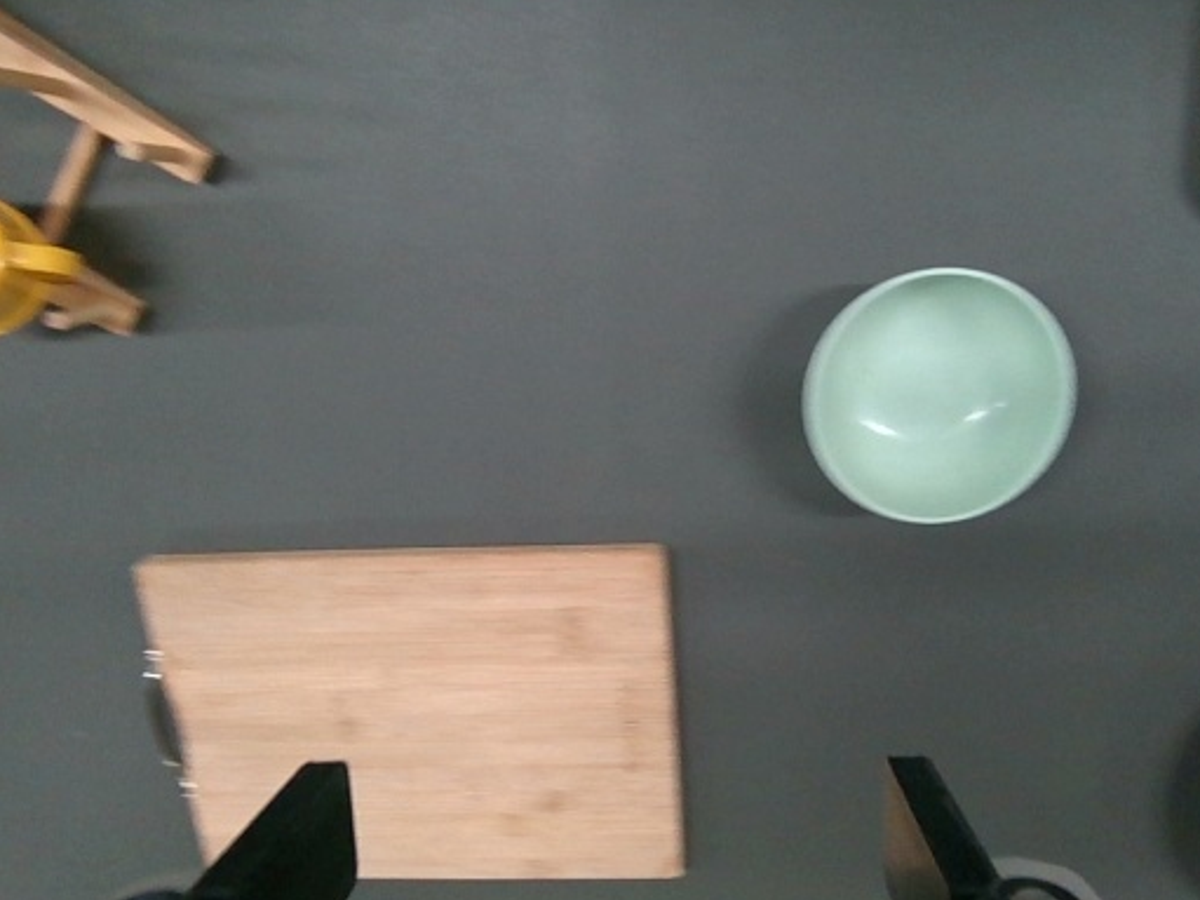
> How much is the distance from the green bowl at <940, 386> to the cutting board at <491, 692> in mm?
Approx. 334 mm.
> Would you mind estimating how wide the cutting board at <491, 692> is in mm?
Approx. 333 mm.
> how wide would u say the green bowl at <940, 386> is
I need it in mm.
Approx. 137 mm.
